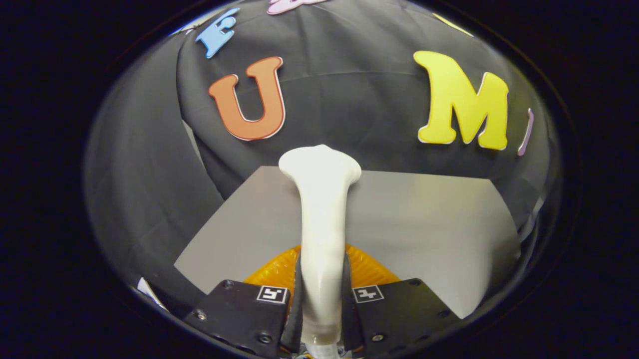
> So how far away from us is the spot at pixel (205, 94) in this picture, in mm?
~356mm.
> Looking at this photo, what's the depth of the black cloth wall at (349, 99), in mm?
~341mm.
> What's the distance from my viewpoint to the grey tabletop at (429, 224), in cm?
~13.2cm.
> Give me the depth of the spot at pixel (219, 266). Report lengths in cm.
~11.2cm.
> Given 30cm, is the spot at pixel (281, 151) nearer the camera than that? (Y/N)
N.
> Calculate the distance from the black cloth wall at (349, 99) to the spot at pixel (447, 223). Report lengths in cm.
~35.7cm.
